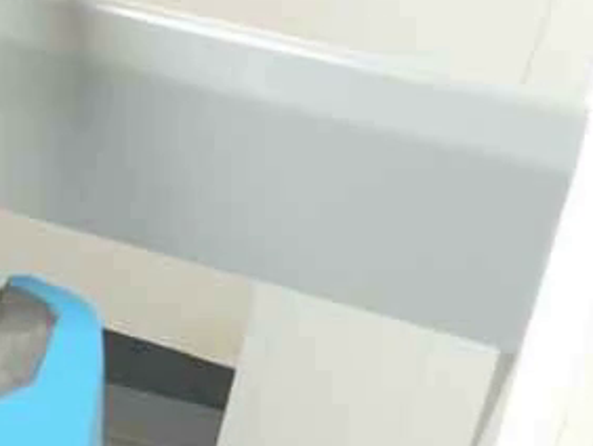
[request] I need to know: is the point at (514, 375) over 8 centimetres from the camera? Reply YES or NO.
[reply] YES
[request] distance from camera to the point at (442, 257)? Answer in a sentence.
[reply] The point at (442, 257) has a depth from the camera of 19.2 centimetres.
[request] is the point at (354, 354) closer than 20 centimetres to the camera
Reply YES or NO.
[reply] NO
